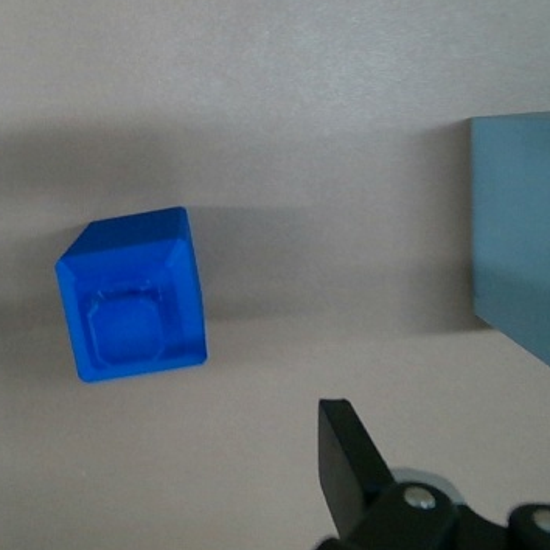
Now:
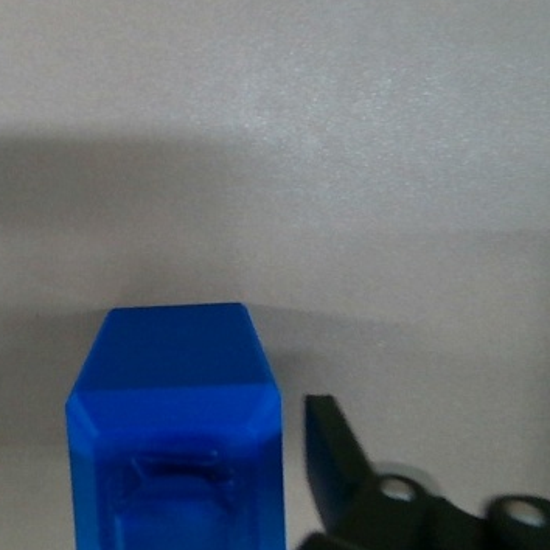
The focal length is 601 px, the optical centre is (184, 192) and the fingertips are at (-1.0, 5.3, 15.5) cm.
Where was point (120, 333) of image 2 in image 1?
[93, 230]
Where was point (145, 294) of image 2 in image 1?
[113, 209]
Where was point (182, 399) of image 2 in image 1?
[127, 253]
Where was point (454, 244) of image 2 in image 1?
[330, 145]
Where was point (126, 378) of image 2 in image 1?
[94, 249]
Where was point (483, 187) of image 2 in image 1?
[346, 101]
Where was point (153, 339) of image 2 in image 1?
[115, 231]
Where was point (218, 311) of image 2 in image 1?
[163, 212]
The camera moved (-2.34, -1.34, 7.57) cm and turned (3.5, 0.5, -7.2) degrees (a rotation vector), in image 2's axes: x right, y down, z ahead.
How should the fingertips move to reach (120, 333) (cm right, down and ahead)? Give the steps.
In image 1: (93, 230)
Lens distortion: small
Corrected for the turn = (93, 230) rotated by (-3.5, -0.5, 7.2) degrees = (81, 255)
Parallax in y = 255 - 333 = -78 px
Pixels from centre = 255 - 192 = 63 px
Depth = (focal length * move down - pixels from centre * move ahead) / parallax = (601 * (-1.34) - 63 * 7.57) / (-78) = (-805.34 - 476.91) / (-78) = -1282.25 / (-78) = 16.4 cm
Right of the camera = (x - centre x) * depth / focal length = (120 - 184) * 16.4 / 601 = -1.7 cm
Down from the camera = (y - centre y) * depth / focal length = (333 - 192) * 16.4 / 601 = 3.8 cm
Offset = (right, down, depth) - fingertips = (-1.7, 3.8, 16.4) - (-1.0, 5.3, 15.5) = (-0.7, -1.5, 0.9) cm
If I closed now, would that point be between the fingertips? maybe
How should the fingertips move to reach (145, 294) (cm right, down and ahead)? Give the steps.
In image 1: (113, 209)
Lens distortion: small
Corrected for the turn = (113, 209) rotated by (-3.5, -0.5, 7.2) degrees = (104, 236)
Parallax in y = 236 - 294 = -58 px
Pixels from centre = 236 - 192 = 44 px
Depth = (focal length * move down - pixels from centre * move ahead) / parallax = (601 * (-1.34) - 44 * 7.57) / (-58) = (-805.34 - 333.08) / (-58) = -1138.42 / (-58) = 19.6 cm
Right of the camera = (x - centre x) * depth / focal length = (145 - 184) * 19.6 / 601 = -1.3 cm
Down from the camera = (y - centre y) * depth / focal length = (294 - 192) * 19.6 / 601 = 3.3 cm
Offset = (right, down, depth) - fingertips = (-1.3, 3.3, 19.6) - (-1.0, 5.3, 15.5) = (-0.3, -2.0, 4.1) cm
If I closed now, would that point be between the fingertips? no
